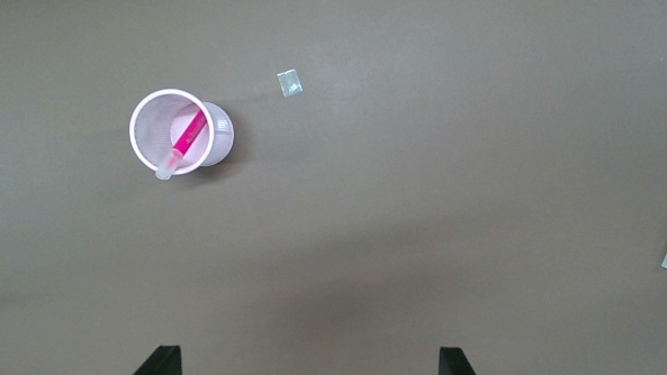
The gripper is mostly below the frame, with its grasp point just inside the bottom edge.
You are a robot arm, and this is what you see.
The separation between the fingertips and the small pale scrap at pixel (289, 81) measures forty-three centimetres.
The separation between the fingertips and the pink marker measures thirty-seven centimetres.
